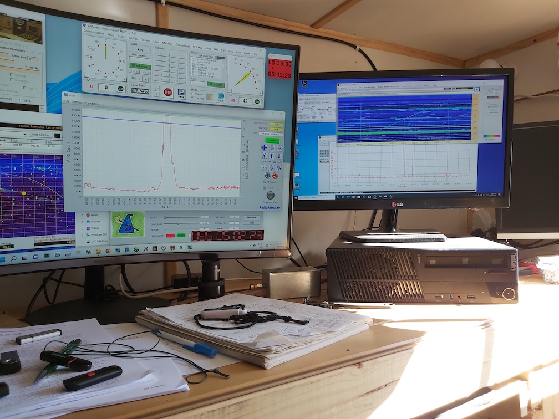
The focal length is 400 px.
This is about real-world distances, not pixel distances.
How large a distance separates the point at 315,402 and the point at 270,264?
0.79m

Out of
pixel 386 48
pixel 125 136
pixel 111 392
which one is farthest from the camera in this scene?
pixel 386 48

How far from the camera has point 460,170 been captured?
1.05m

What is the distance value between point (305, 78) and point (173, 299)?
2.13 feet

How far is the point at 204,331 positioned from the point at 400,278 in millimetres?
483

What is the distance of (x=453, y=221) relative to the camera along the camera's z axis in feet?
5.72

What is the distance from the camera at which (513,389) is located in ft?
2.68

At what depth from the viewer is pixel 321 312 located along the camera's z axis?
0.76 metres

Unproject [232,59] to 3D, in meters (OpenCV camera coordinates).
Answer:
(-0.11, -0.35, 0.94)

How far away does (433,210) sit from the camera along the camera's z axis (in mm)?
1713

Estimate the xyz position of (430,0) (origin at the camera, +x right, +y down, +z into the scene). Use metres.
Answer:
(0.47, -0.65, 1.25)

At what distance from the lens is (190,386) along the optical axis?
0.49 metres

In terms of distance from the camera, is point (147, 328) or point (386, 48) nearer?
point (147, 328)

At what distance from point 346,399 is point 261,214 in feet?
1.63

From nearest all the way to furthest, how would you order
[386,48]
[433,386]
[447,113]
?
[433,386] < [447,113] < [386,48]

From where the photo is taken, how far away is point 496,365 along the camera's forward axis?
29.8 inches

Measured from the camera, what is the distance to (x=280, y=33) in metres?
1.36

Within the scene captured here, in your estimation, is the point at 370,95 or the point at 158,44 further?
the point at 370,95

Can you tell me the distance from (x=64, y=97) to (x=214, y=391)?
644 mm

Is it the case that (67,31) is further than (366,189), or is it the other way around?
(366,189)

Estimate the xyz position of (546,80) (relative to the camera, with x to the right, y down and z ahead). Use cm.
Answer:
(101, -49, 153)

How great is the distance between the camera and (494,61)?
1.56m

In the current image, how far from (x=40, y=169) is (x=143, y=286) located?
47 cm
